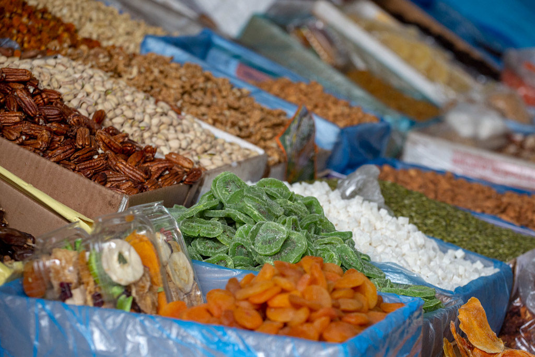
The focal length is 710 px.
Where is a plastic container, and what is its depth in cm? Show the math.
Location: (173, 254)
Edge pixels: (152, 203), (193, 306)
Apparent span = √((193 − 152)² + (306 − 203)²) = 111 px
Real span ≈ 13.7 cm
Distance = focal length × real span / apparent span = 710 × 13.7 / 111 = 87.6 cm
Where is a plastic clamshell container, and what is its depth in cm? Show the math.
Location: (132, 245)
Edge pixels: (111, 214), (156, 311)
Apparent span = √((156 − 111)² + (311 − 214)²) = 107 px
Real span ≈ 12.3 cm
Distance = focal length × real span / apparent span = 710 × 12.3 / 107 = 81.6 cm
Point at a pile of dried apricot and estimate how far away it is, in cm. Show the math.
Location: (295, 302)
Edge pixels: (164, 313), (402, 304)
Apparent span = √((402 − 164)² + (313 − 304)²) = 238 px
Real span ≈ 26.0 cm
Distance = focal length × real span / apparent span = 710 × 26.0 / 238 = 77.6 cm
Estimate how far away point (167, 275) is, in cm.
85.6
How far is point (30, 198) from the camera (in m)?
1.01
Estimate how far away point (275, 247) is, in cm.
91.6
